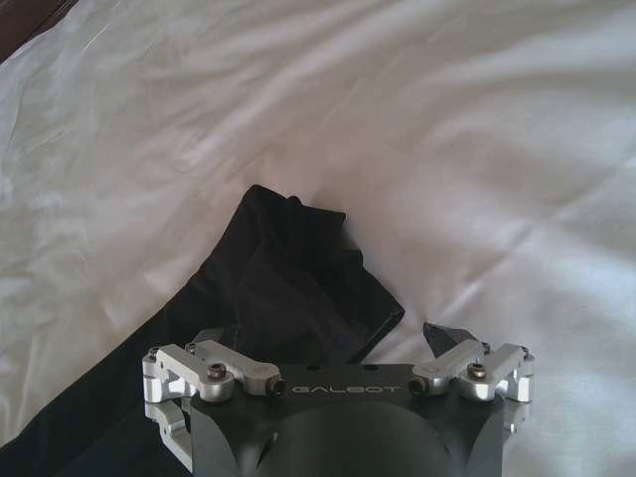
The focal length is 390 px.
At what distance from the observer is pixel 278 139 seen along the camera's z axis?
36.1 centimetres

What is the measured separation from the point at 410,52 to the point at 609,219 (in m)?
0.207

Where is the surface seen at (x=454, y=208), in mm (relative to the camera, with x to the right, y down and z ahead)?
(82, -20, 227)

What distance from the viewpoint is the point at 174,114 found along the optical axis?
47.7 centimetres

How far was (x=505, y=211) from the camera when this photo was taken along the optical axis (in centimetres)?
21.2

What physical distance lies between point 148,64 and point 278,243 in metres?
0.489

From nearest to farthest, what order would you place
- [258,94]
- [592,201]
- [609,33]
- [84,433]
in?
[592,201]
[609,33]
[84,433]
[258,94]

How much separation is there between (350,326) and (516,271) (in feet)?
0.312

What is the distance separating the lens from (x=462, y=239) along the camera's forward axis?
0.718 feet

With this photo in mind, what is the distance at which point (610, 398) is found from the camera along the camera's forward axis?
0.162 m

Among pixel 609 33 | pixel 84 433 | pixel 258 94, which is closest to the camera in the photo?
pixel 609 33

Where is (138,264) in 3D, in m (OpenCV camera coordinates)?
(-0.172, 0.023, 0.381)

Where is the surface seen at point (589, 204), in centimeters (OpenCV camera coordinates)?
(13.8, -1.9, 19.3)

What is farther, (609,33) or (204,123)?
(204,123)

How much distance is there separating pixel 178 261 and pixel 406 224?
21.4 cm

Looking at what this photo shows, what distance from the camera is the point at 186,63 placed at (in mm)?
530

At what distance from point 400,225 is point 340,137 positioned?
0.350 feet

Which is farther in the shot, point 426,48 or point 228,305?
point 426,48

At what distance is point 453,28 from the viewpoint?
30.5 centimetres

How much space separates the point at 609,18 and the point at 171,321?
0.350 meters

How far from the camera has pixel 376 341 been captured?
22.2 centimetres

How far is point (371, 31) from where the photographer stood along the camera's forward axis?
14.28 inches

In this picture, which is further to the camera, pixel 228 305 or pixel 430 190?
pixel 228 305
